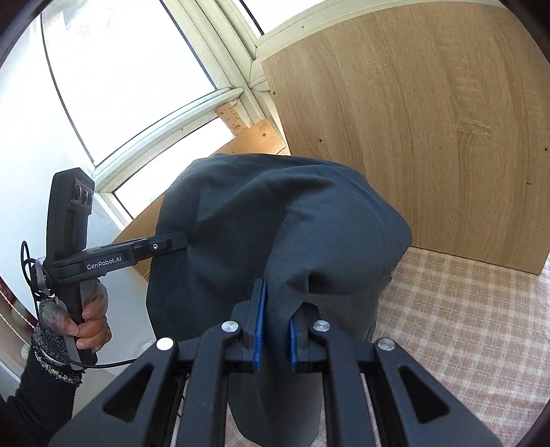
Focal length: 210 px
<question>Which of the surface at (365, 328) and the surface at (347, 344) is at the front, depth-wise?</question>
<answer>Of the surface at (347, 344) and the surface at (365, 328), the one nearer the lens is the surface at (347, 344).</answer>
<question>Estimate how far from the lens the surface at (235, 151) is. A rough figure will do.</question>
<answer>Seen from the camera, the surface at (235, 151) lies at a depth of 470 mm.</answer>
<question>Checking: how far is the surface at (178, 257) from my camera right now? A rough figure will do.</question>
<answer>The surface at (178, 257) appears at a camera distance of 200 mm.</answer>
